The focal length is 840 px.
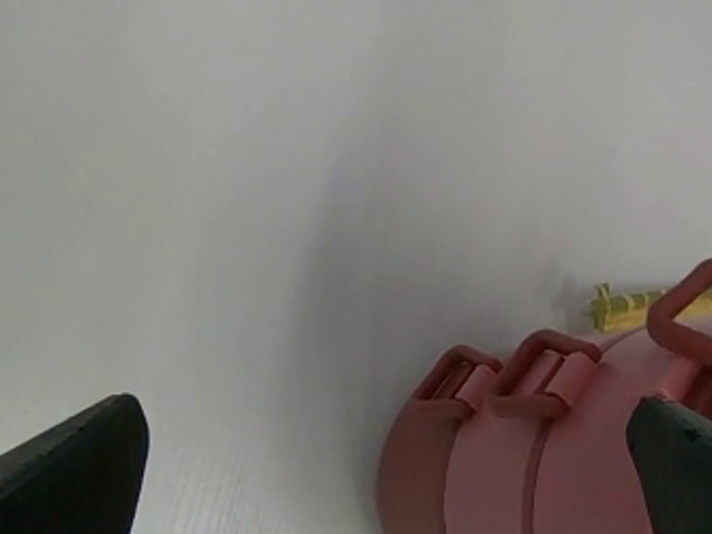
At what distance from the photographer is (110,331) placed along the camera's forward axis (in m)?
0.399

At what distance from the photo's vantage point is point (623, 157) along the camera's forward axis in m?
0.519

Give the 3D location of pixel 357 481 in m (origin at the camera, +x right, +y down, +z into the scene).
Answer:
(0.001, 0.111, 0.426)

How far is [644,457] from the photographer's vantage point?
0.145 meters

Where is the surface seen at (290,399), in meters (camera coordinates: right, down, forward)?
(-0.033, 0.067, 0.422)

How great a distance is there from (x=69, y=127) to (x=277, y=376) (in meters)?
0.156

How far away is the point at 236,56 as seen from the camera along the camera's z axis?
0.444m

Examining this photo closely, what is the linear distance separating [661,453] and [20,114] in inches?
13.92

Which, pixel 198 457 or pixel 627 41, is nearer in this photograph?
pixel 198 457

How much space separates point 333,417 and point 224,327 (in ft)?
0.237

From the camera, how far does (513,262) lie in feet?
1.572

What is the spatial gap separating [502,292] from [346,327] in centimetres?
9.7

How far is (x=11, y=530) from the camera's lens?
0.099 metres

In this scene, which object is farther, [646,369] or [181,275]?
[181,275]

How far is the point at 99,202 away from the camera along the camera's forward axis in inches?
16.06

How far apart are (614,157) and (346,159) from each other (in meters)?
0.177

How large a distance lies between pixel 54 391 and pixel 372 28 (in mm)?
255

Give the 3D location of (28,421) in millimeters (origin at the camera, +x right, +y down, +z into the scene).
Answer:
(-147, 70, 380)

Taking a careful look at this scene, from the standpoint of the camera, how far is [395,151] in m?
0.466

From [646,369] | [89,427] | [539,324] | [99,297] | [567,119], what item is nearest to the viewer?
[89,427]

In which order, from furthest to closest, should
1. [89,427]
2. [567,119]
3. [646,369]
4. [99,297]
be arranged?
[567,119] > [99,297] > [646,369] > [89,427]

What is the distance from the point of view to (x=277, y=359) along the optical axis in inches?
16.68

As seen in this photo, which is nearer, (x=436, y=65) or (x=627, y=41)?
(x=436, y=65)
